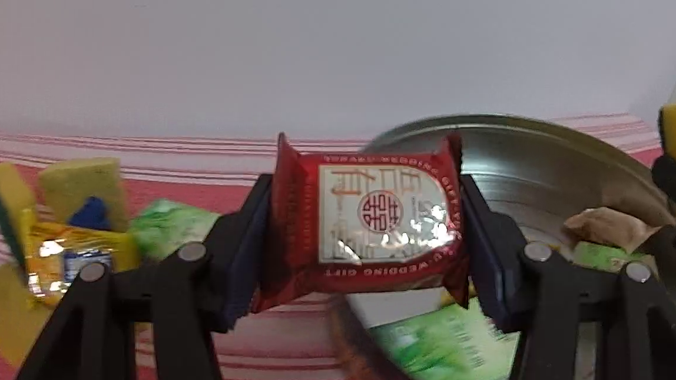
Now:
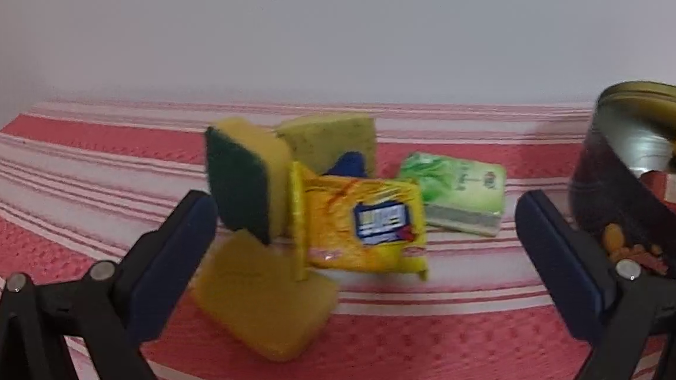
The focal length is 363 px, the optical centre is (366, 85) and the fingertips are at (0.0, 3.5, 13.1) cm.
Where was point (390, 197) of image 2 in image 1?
[96, 247]
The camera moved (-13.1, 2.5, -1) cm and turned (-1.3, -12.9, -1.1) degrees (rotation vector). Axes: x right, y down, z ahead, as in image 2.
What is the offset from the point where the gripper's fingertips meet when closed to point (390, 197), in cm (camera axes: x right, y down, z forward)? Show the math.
Same point in image 1: (96, 247)
Lens distortion: too large to triangulate
Depth by eye ≈ 18.6 cm
Right of the camera ≈ 1.2 cm
Down from the camera ≈ 5.9 cm
Offset = (right, down, depth) − fingertips = (1.2, 5.9, 18.6) − (0.0, 3.5, 13.1) = (1.2, 2.4, 5.5) cm
Is that point where the fingertips would close? no
